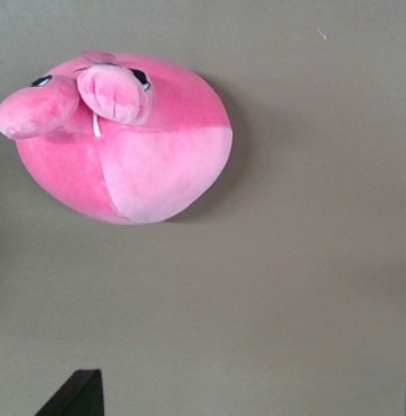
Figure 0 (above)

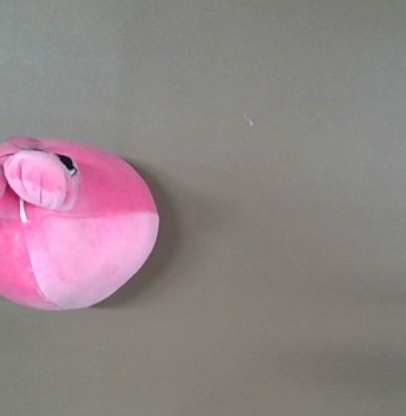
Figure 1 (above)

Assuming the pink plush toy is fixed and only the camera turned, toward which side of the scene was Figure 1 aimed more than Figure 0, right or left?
Right
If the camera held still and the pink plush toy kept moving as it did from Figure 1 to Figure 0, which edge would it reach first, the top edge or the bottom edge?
The top edge
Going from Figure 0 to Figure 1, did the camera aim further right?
Yes
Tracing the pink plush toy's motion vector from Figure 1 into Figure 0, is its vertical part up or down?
Up
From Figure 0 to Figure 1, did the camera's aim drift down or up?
Up
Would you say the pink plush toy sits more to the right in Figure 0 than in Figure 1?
Yes
